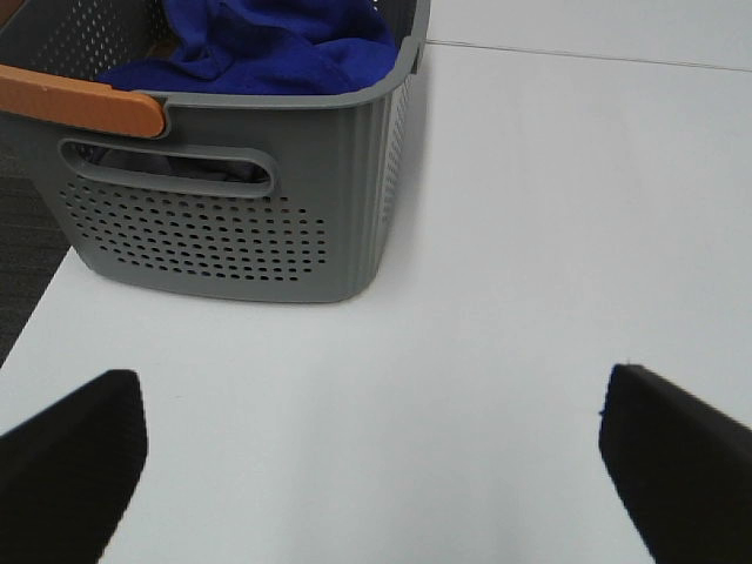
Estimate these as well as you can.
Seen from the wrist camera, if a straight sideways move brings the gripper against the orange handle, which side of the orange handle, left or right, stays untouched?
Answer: left
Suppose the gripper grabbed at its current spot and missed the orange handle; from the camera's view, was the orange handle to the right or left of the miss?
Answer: left
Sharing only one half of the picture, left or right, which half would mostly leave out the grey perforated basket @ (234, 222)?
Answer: right
